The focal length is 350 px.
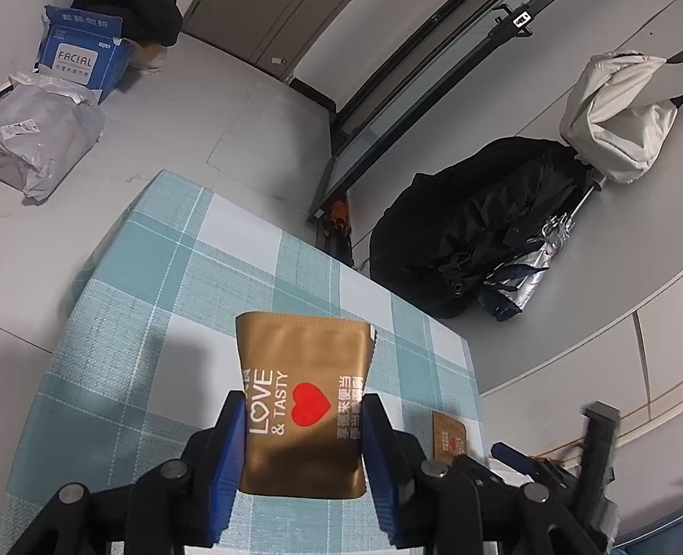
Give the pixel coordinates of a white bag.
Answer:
(620, 113)

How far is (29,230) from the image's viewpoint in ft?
1.65

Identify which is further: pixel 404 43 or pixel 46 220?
pixel 404 43

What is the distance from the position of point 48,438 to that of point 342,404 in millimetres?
148

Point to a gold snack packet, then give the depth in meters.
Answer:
[305,386], 0.104 meters

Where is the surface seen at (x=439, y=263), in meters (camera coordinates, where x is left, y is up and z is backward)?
(-0.166, 0.026, -0.579)

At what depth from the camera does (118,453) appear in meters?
0.14

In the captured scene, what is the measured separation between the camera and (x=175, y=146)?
3.182 ft

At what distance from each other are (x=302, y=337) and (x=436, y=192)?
2.026 feet

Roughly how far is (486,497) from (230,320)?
0.675 ft

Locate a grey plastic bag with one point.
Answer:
[24, 139]

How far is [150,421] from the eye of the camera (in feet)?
0.52

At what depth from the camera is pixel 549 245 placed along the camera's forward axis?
1.678ft

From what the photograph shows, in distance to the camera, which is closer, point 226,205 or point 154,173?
point 226,205

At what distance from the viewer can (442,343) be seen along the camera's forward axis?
421 mm

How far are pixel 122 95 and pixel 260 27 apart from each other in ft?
4.20

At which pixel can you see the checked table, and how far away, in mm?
(166,295), 211 mm

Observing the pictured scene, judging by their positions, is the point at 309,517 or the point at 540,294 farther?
the point at 540,294

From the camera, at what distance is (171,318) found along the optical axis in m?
0.20

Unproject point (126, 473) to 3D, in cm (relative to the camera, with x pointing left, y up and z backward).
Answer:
(10.8, -9.8, -13.2)

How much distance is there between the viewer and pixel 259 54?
1.91 m
